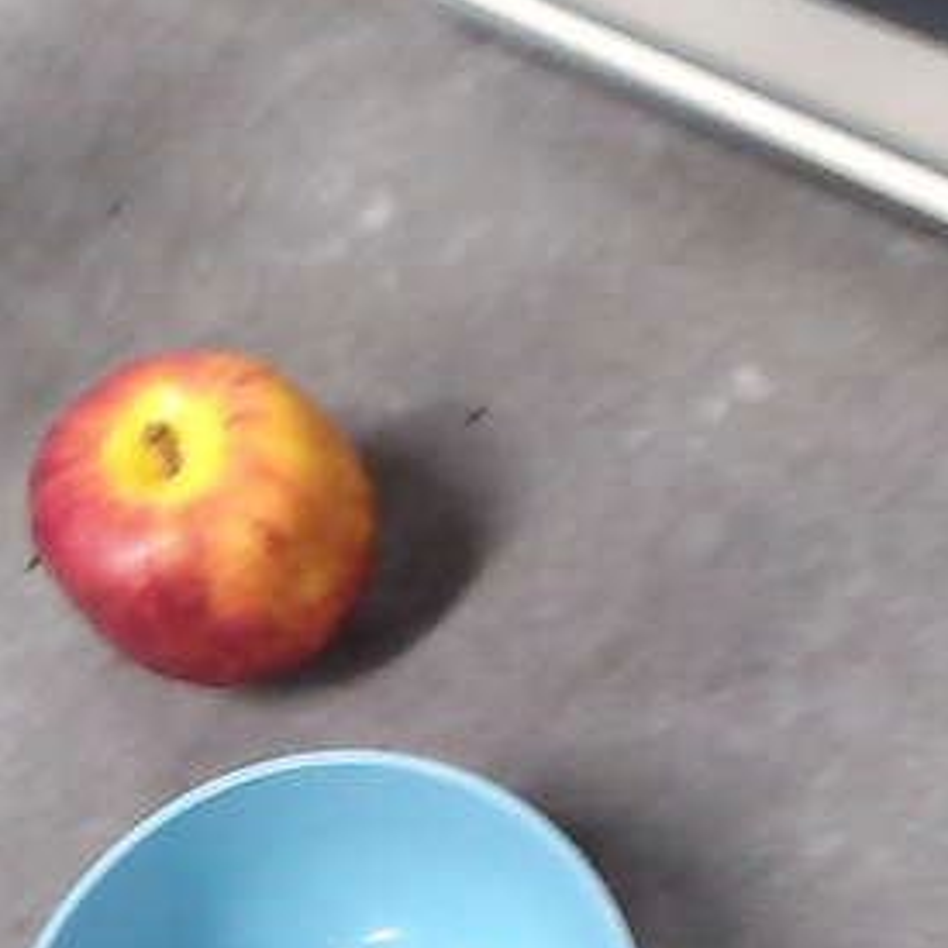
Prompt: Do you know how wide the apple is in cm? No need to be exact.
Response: 8 centimeters

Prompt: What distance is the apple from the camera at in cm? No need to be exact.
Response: 33 centimeters

